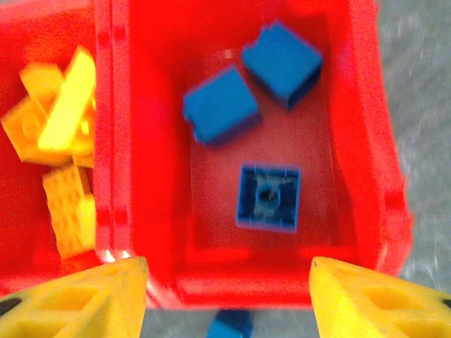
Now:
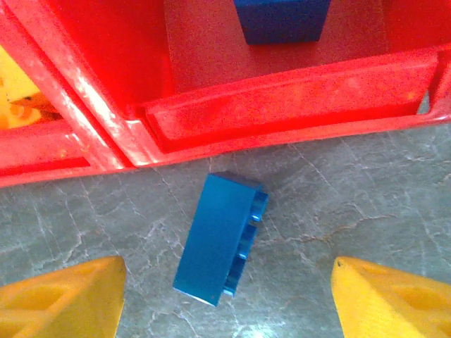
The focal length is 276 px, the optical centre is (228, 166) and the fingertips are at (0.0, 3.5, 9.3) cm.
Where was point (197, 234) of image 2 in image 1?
out of view
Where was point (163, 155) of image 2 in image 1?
[184, 306]
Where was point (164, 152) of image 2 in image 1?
[185, 304]
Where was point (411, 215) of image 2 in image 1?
out of view
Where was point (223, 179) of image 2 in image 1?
[223, 325]
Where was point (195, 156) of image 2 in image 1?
[206, 308]
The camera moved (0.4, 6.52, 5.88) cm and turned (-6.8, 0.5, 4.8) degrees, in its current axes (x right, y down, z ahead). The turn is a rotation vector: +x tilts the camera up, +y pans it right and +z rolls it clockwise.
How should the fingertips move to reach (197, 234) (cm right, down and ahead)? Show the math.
In image 1: out of view, so can't triangulate
Depth by eye ≈ 10.5 cm
Right of the camera = (x − centre x) × depth ÷ focal length = (197 − 228) × 10.5 ÷ 276 = -1.2 cm
Down from the camera = (y − centre y) × depth ÷ focal length = (234 − 166) × 10.5 ÷ 276 = 2.6 cm
Offset = (right, down, depth) − fingertips = (-1.2, 2.6, 10.5) − (0.0, 3.5, 9.3) = (-1.2, -0.9, 1.2) cm
Is that point where the fingertips would close? maybe
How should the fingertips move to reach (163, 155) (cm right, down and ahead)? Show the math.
In image 1: (184, 306)
Lens distortion: small
Without the rotation = (184, 306) rotated by (6.8, -0.5, -4.8) degrees = (194, 270)
Shift in y = 270 − 155 = 115 px
Pixels from centre = 270 − 166 = 104 px
Depth = (focal length × move down − pixels from centre × move ahead) ÷ shift = (276 × 6.52 − 104 × 5.88) ÷ 115 = (1799.52 − 611.52) ÷ 115 = 1188 ÷ 115 = 10.3 cm
Right of the camera = (x − centre x) × depth ÷ focal length = (163 − 228) × 10.3 ÷ 276 = -2.4 cm
Down from the camera = (y − centre y) × depth ÷ focal length = (155 − 166) × 10.3 ÷ 276 = -0.4 cm
Offset = (right, down, depth) − fingertips = (-2.4, -0.4, 10.3) − (0.0, 3.5, 9.3) = (-2.4, -3.9, 1.0) cm
Is that point where the fingertips would close? no
